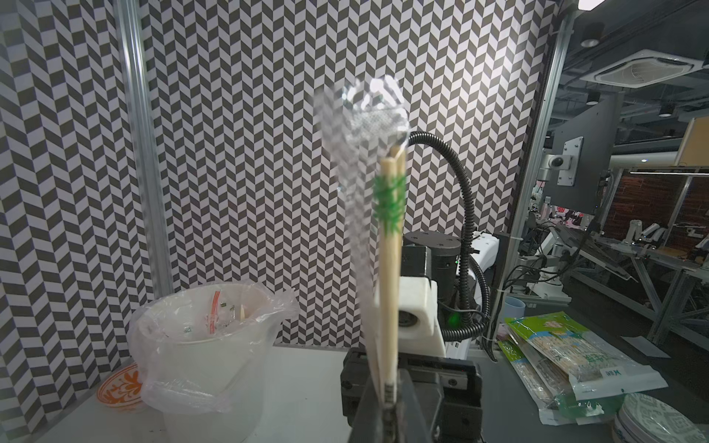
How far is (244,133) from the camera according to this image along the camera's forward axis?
60.9 cm

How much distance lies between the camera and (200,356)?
362mm

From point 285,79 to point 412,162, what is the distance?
1.188 feet

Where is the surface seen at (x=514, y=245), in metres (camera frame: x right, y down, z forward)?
(0.399, 0.018, 0.713)

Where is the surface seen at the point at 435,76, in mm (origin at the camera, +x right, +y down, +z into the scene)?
(150, -373, 612)

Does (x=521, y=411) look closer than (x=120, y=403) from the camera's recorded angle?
No

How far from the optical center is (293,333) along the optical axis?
29.75 inches

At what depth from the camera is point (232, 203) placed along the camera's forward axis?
64.9 centimetres

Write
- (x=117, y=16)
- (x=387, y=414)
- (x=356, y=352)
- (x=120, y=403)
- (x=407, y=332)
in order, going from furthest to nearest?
(x=117, y=16), (x=120, y=403), (x=356, y=352), (x=407, y=332), (x=387, y=414)

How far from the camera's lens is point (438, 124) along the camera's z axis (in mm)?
640

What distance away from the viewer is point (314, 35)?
0.57 m

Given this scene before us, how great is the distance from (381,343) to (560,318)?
94.6 cm

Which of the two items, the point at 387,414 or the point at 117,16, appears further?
the point at 117,16

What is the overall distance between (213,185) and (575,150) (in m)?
0.93

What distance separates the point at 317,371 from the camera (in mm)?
636

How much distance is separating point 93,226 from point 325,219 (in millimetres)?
476

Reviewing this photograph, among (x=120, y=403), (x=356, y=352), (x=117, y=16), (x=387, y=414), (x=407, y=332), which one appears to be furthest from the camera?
(x=117, y=16)

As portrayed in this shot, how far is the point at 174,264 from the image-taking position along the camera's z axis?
678 mm

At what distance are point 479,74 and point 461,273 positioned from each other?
587 mm

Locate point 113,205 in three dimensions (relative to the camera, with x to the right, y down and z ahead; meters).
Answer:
(-0.577, -0.068, 0.544)

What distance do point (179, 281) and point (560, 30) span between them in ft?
3.77

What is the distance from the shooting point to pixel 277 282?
71.2 centimetres

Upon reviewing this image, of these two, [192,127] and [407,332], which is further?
[192,127]
